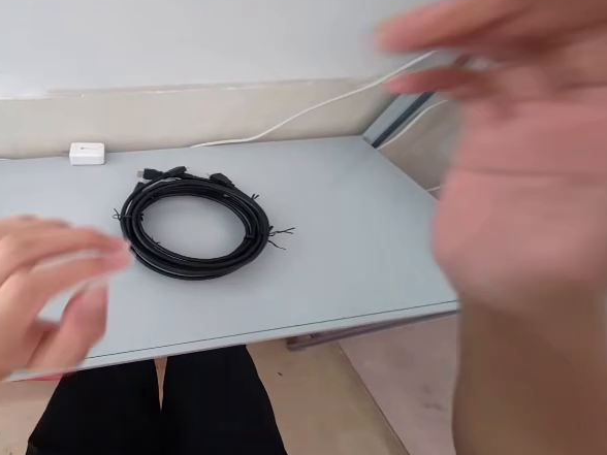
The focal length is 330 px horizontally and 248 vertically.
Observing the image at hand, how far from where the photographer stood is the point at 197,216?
16.06 inches

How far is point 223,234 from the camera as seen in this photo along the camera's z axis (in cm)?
40.7

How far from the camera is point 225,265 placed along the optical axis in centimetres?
39.3

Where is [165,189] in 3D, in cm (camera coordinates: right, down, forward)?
(-16.4, -6.4, 40.6)

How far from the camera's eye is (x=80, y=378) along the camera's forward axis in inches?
16.72

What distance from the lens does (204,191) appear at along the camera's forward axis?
433mm

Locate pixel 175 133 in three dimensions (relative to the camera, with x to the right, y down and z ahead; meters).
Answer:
(-0.181, -0.195, 0.485)

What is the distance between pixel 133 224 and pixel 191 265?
0.302 feet

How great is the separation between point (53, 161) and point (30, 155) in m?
0.038

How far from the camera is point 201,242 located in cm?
38.9

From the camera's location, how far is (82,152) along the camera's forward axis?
405 millimetres

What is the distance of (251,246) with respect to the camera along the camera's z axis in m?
0.405

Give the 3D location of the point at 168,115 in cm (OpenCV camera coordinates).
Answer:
(-18.0, -22.3, 45.4)

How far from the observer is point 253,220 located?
1.401ft
